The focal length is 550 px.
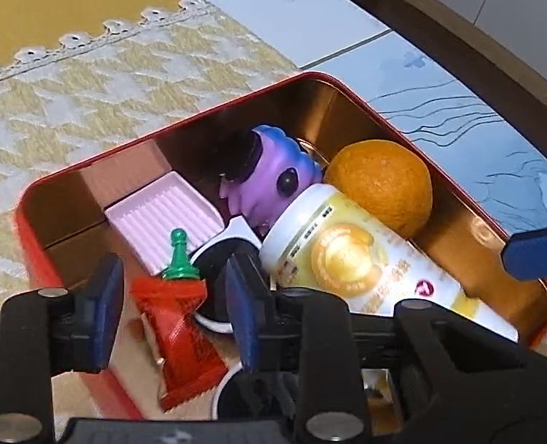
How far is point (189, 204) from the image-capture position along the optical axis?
0.265 metres

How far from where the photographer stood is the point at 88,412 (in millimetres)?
220

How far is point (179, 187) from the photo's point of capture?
270 millimetres

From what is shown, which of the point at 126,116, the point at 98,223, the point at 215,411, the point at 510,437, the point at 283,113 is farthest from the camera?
the point at 126,116

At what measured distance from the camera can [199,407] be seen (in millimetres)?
230

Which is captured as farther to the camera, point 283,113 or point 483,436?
point 283,113

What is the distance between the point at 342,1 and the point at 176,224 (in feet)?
1.050

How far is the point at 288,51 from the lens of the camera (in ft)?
1.335

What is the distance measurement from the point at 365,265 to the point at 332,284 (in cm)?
1.5

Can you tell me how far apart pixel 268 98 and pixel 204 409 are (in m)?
0.157

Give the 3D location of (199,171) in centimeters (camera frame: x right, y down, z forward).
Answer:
(-3.9, -2.6, 28.5)

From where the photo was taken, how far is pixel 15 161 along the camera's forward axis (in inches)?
11.23

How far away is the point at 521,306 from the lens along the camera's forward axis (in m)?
0.257

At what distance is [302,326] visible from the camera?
9.7 centimetres

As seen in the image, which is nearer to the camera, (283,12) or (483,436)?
(483,436)

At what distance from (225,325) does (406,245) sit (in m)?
0.084

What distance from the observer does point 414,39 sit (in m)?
1.869

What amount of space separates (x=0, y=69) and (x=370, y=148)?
24.5 centimetres

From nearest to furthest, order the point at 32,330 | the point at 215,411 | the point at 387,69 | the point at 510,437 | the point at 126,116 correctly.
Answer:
the point at 510,437
the point at 32,330
the point at 215,411
the point at 126,116
the point at 387,69

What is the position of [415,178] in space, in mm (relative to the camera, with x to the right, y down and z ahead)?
(65, -18, 245)

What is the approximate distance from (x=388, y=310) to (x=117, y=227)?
0.438 feet

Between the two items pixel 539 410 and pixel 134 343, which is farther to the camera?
pixel 134 343

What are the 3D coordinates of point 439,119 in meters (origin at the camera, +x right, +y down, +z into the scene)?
(0.129, -0.074, 0.403)
